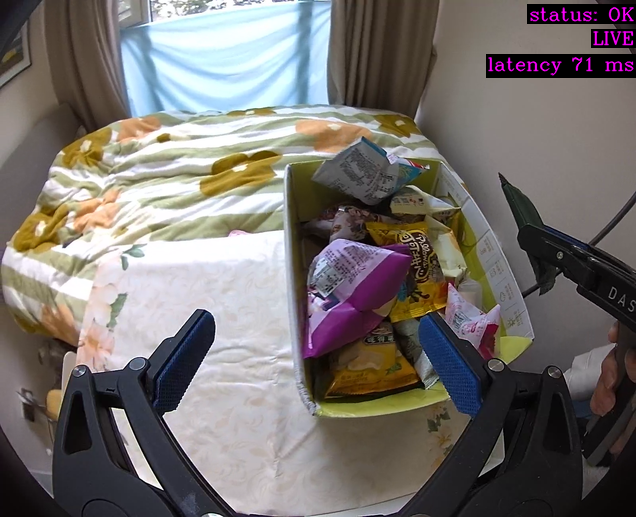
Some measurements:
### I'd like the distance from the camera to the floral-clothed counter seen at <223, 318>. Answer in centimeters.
It's about 30.9 cm away.

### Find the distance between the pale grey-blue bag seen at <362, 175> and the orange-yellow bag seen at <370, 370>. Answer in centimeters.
Just about 20.5 cm.

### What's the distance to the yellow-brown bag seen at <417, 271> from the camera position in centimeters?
I'd say 24.0 cm.

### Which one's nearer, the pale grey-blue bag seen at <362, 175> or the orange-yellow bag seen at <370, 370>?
the orange-yellow bag

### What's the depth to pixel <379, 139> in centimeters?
Estimated at 89.0 cm.

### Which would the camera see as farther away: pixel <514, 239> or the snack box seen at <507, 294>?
Pixel <514, 239>, it's more distant.

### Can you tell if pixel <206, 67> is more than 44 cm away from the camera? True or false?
True.

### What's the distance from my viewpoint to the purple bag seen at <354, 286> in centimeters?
I'd say 20.0 cm.

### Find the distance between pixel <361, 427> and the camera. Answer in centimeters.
The camera is 22.9 cm from pixel <361, 427>.

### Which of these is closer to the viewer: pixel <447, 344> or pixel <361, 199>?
Pixel <447, 344>, by the look of it.

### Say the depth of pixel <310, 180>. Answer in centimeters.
Estimated at 33.5 cm.

